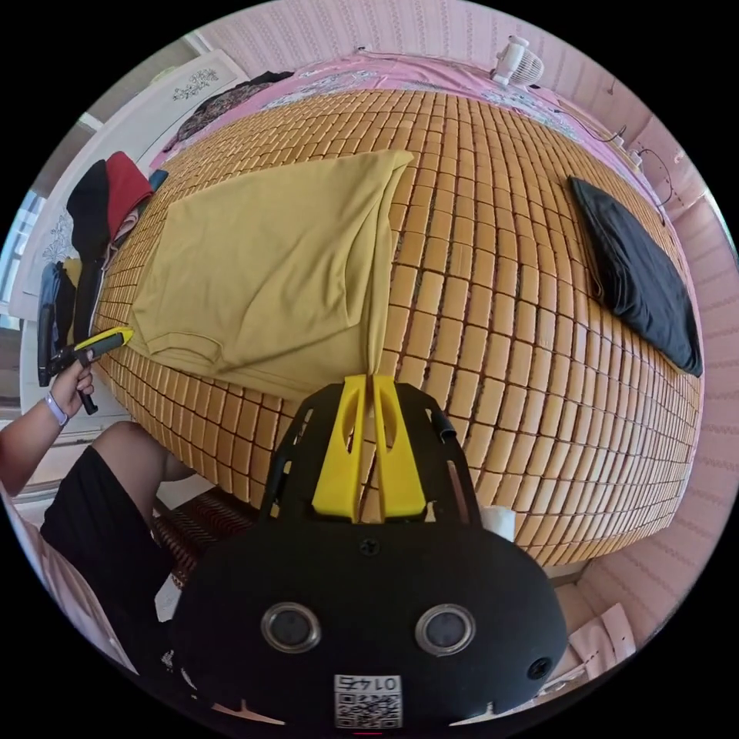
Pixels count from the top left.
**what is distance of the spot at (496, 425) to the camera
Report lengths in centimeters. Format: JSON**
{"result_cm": 15.7}

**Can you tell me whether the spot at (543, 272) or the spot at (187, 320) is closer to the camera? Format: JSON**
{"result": "spot at (543, 272)"}

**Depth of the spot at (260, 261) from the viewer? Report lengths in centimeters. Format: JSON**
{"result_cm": 19.1}

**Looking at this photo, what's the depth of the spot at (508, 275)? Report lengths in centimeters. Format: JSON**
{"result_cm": 15.9}

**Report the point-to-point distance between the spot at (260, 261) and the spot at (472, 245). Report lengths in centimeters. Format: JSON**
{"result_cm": 21.2}

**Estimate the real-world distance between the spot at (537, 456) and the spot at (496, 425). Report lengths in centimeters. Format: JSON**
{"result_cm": 5.5}

